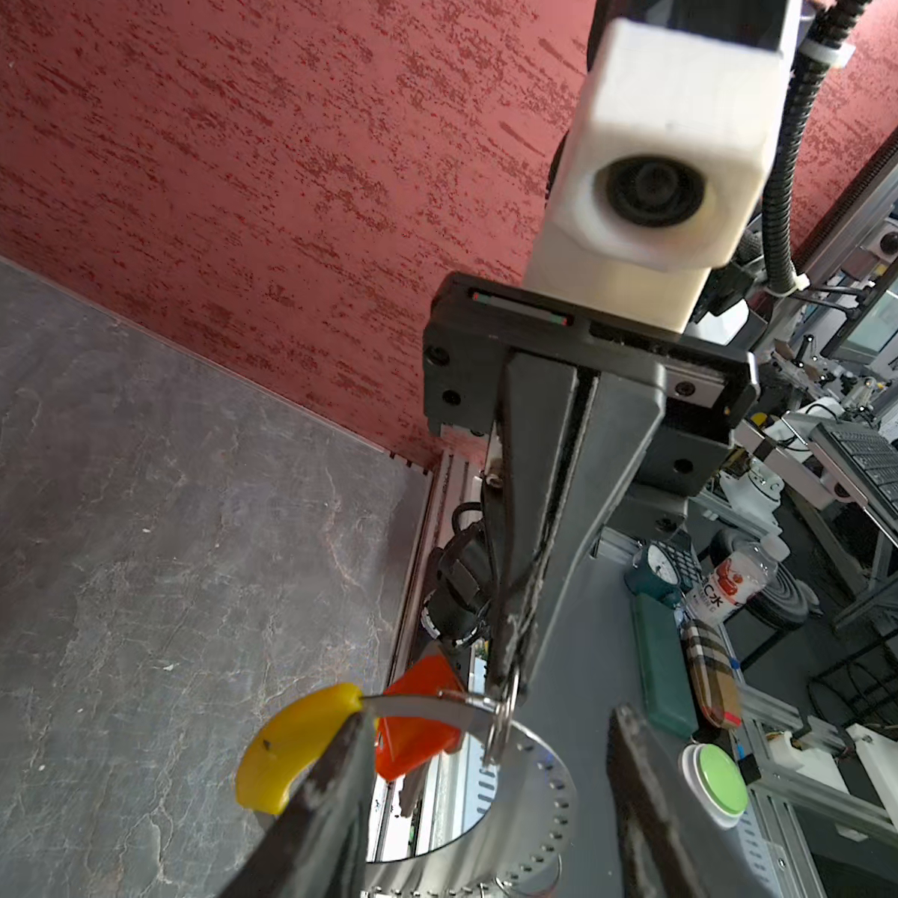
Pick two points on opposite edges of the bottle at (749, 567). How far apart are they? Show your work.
Actual size ≈ 17.8 cm
Endpoints: (694, 616), (781, 541)
Size in the image = √((781 − 694)² + (616 − 541)²) = 115 px
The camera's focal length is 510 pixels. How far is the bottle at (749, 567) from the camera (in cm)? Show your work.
Distance from the camera = focal length × actual size / size in the image = 510 × 17.8 / 115 = 78.9 cm
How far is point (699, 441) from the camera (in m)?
0.159
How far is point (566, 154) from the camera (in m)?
0.088
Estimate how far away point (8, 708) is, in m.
0.361
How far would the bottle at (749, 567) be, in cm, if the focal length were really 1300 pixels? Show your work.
Distance from the camera = focal length × actual size / size in the image = 1300 × 17.8 / 115 = 201.2 cm
